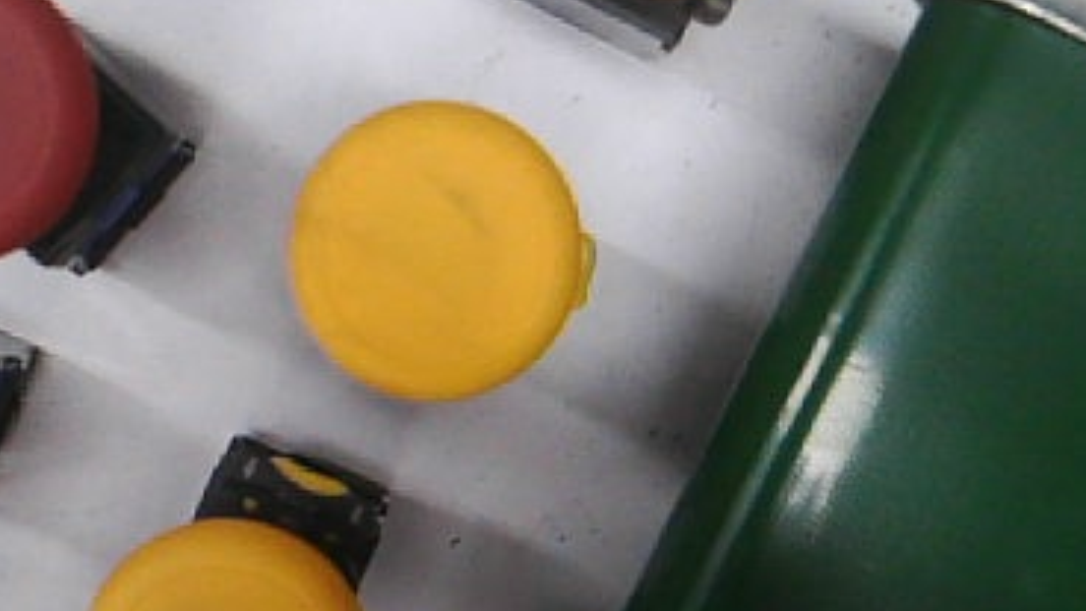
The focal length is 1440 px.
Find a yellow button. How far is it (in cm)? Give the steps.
Pixel: (438, 243)
Edge pixels: (441, 101), (441, 397)
Span in pixels = 397 - 101 = 296 px
Real span ≈ 3.8 cm
Distance = focal length · real span / span in pixels = 1440 · 3.8 / 296 = 18.5 cm
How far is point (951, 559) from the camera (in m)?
0.196
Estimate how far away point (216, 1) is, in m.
0.254
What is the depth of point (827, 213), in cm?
20.2
